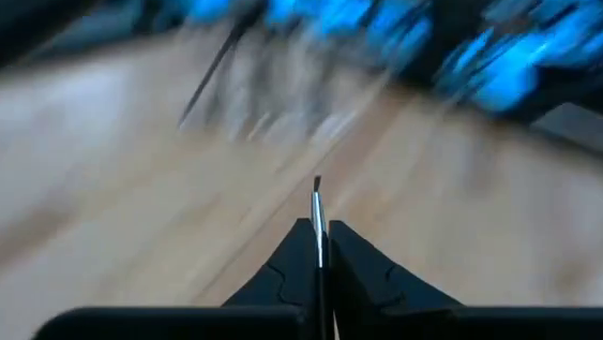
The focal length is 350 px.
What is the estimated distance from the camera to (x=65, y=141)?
270 mm

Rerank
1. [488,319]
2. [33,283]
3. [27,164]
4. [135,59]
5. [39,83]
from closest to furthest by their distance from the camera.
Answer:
[488,319]
[33,283]
[27,164]
[39,83]
[135,59]

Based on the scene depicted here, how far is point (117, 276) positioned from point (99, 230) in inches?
1.50

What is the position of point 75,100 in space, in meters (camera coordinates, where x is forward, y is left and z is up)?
(0.315, 0.210, 0.065)

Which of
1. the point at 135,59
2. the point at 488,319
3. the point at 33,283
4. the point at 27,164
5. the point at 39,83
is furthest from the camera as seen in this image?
the point at 135,59

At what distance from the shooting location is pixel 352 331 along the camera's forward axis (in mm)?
75

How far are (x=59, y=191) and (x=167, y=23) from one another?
0.356 m

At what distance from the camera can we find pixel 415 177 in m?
0.333

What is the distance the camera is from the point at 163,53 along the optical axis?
1.394 feet

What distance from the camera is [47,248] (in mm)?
197

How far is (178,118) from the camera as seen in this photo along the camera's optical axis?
0.327 meters

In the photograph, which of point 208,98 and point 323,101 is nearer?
point 208,98

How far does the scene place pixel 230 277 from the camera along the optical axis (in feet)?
0.686

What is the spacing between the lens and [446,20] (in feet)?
1.665

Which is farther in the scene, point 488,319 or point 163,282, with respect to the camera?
point 163,282

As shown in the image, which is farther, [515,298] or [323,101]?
[323,101]

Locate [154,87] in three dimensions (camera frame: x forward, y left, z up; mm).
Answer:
(361, 155, 87)

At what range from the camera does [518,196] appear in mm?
347

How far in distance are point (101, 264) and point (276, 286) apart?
177 mm

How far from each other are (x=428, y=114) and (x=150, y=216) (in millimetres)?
358

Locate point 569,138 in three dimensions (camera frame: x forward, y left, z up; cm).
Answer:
(48.6, -36.8, 4.3)

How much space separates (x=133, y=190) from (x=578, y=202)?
423 mm

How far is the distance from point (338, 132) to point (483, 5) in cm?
30.4
